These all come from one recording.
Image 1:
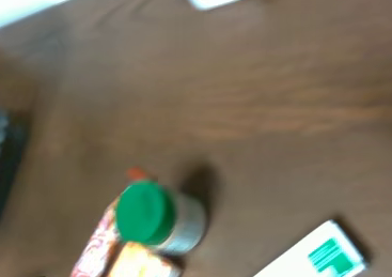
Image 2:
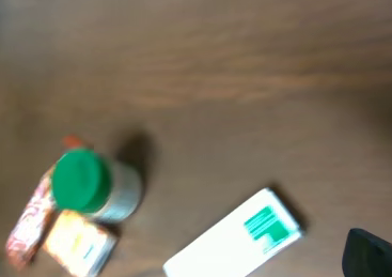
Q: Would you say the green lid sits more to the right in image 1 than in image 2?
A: Yes.
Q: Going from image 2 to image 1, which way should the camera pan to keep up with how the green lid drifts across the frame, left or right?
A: Right.
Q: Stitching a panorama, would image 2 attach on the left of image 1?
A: No.
